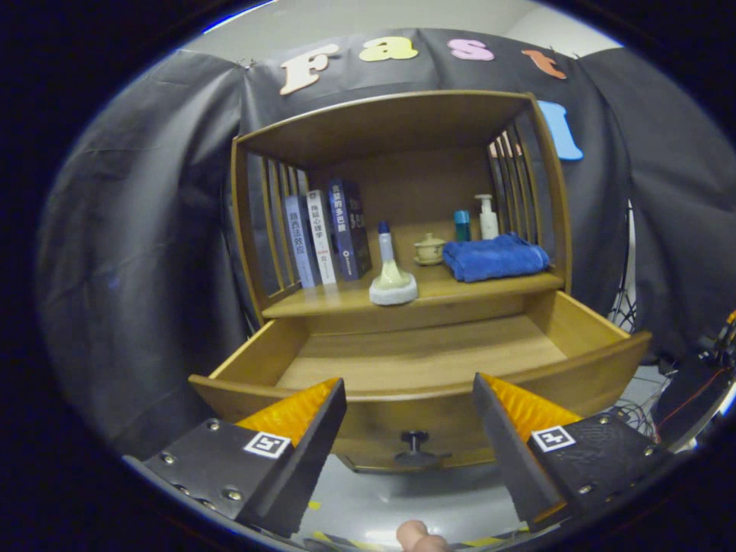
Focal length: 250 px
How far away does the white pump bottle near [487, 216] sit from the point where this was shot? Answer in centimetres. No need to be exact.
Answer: 56 cm.
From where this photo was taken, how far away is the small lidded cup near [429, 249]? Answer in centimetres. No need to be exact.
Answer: 58 cm.
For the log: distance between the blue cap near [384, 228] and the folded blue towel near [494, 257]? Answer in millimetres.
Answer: 306 mm.
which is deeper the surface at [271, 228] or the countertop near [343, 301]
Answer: The surface at [271, 228].
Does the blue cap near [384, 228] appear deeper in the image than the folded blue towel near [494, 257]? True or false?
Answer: True.
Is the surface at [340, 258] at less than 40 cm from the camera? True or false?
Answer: False.
